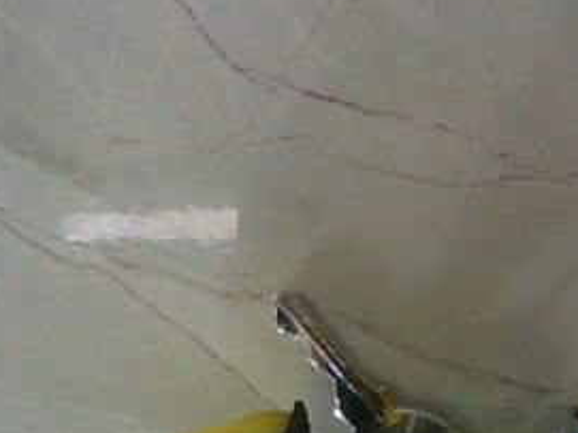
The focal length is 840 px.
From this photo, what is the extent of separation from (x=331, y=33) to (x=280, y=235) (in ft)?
0.076

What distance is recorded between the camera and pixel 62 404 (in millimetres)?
112

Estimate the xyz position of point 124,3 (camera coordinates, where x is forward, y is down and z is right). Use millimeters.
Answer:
(86, -21, -16)

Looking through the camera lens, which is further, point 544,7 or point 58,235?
point 58,235

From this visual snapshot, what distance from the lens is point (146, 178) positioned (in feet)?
0.308

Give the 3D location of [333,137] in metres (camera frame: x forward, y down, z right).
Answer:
(0.085, -0.008, 0.005)

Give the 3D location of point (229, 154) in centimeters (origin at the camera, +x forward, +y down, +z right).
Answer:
(8.9, -0.7, -0.6)

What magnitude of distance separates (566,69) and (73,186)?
0.055 m

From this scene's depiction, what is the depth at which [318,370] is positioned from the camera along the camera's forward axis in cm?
9.8

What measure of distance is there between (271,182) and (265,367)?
0.023 meters

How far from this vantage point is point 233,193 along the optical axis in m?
0.091

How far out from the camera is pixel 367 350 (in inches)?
3.72

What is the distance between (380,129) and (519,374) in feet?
0.102

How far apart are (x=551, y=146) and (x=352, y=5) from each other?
0.023 m

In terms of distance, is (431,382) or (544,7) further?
(431,382)

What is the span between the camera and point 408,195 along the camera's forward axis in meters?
0.085

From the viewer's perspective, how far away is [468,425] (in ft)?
0.311

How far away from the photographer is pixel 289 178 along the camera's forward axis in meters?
0.088

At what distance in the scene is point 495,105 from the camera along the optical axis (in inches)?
3.08
